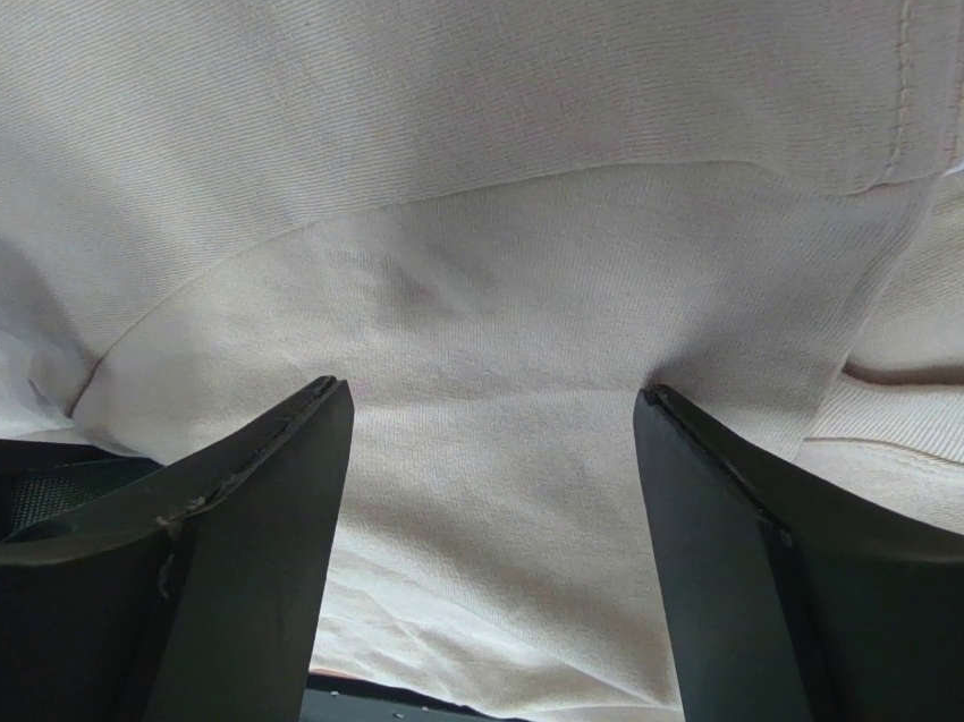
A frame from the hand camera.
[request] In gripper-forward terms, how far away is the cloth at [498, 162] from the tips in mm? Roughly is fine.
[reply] ~15 mm
